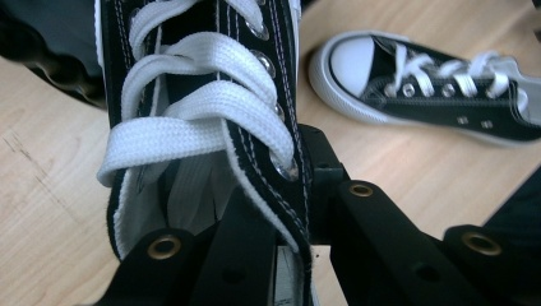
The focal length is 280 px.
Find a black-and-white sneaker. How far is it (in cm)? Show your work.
Position in the image: (385, 79)
Opposite edges: (421, 122), (433, 50)
Size in the image = √((433 − 421)² + (122 − 50)²) = 73 px
Physical size ≈ 6.8 cm
Depth = focal length × physical size / size in the image = 280 × 6.8 / 73 = 26.1 cm
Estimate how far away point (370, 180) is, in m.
0.296
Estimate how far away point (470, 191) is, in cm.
30.4
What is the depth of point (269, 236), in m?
0.063
